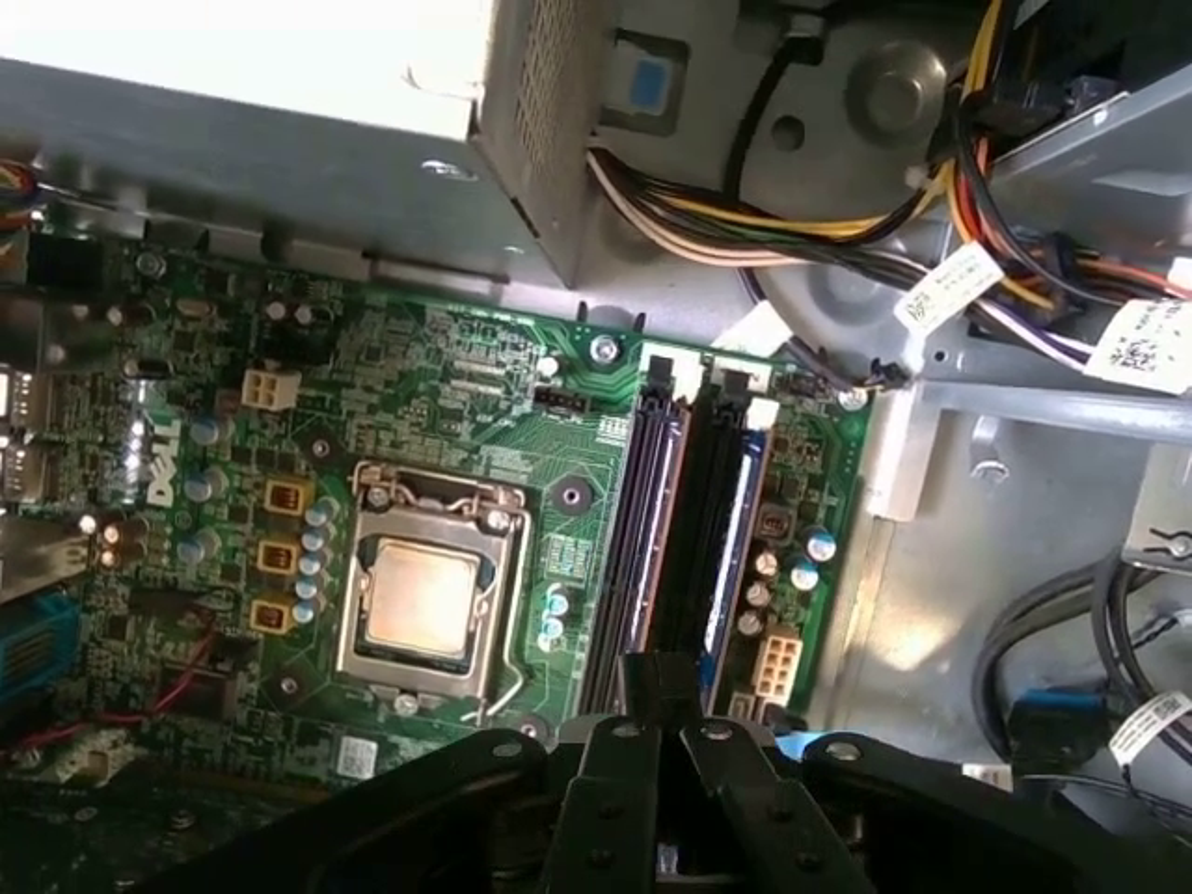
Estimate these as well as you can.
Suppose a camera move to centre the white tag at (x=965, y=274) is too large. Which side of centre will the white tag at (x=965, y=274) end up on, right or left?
left
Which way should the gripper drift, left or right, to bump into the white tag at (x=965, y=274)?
right
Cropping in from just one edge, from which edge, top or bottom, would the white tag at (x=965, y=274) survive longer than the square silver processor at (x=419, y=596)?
bottom
